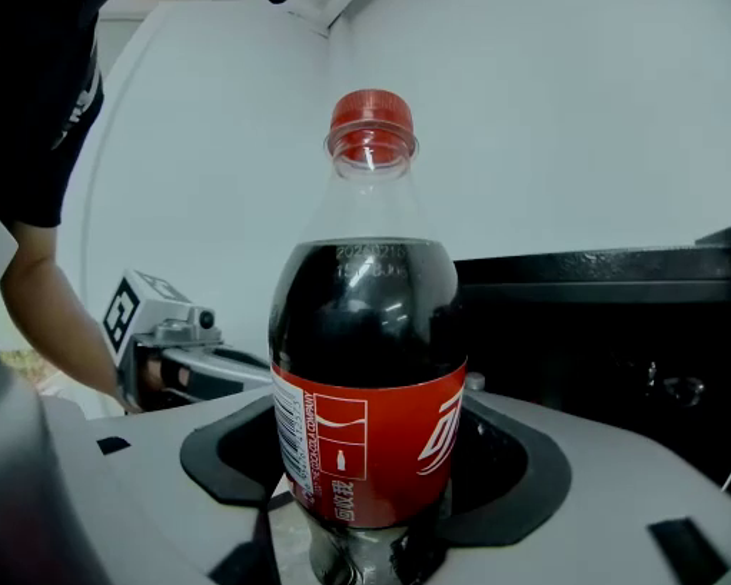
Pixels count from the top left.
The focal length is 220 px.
Of point 168,275 and point 231,379, the more distant from the viewpoint is point 168,275.
Looking through the camera, point 441,428 is about 6.1 cm away.
In the real scene, point 399,255 and point 334,129 are separated by 5.5 cm, point to point.
The distance of point 441,428 from point 168,275 is about 78.0 cm.
